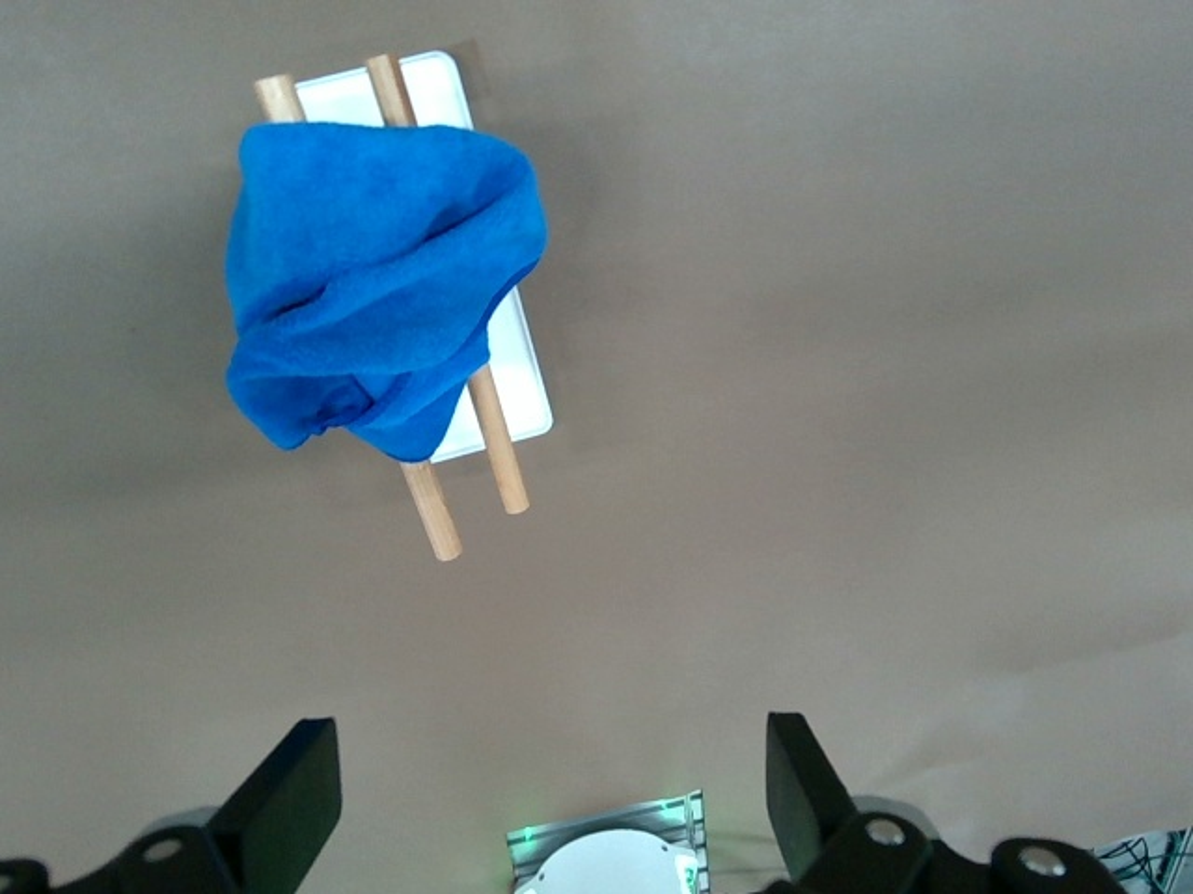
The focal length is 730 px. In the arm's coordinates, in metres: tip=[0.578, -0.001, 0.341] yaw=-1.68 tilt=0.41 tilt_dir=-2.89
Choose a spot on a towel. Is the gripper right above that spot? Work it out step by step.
Towel: pixel (379, 241)
Where the gripper would land: (504, 319)
Gap right in the image ≈ -0.049 m
Gap up in the image ≈ 0.078 m
Image right, in the arm's axes = (cos(yaw), sin(yaw)) = (cos(-1.68), sin(-1.68)) = (-0.109, -0.994)
Image up, in the arm's axes = (-sin(yaw), cos(yaw)) = (0.994, -0.109)
Move = gap right × image right + gap up × image up = -0.049 × (-0.109, -0.994) + 0.078 × (0.994, -0.109) = (0.083, 0.040) m
Goal = tip + move = (0.578, -0.001) + (0.083, 0.040) = (0.661, 0.039) m
Distance to move = √(0.083² + 0.040²) = 0.092 m
Lined up (within 0.02 m)? 0.092 ≥ 0.02, so no
